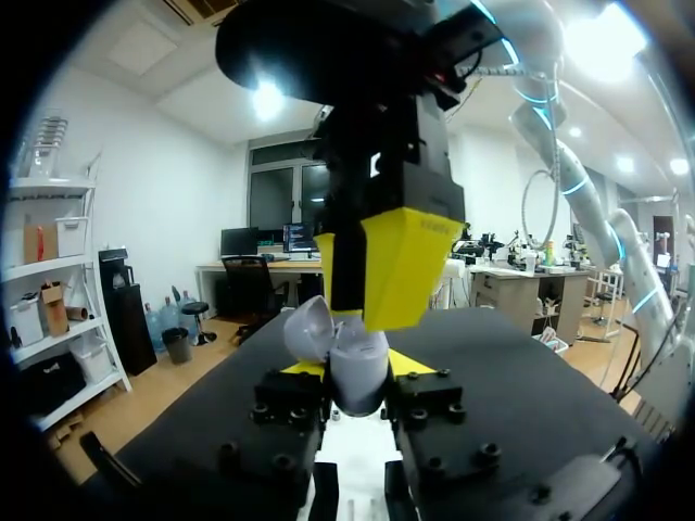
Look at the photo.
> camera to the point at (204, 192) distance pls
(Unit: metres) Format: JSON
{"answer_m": 2.313}
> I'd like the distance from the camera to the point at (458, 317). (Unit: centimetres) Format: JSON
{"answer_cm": 60.3}
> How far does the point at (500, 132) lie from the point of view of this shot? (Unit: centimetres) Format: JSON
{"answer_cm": 225.1}
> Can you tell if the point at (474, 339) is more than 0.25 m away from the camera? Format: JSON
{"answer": true}
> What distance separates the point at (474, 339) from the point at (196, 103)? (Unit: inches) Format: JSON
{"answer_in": 114.5}
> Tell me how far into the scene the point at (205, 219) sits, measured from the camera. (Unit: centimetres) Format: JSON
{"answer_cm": 238.5}
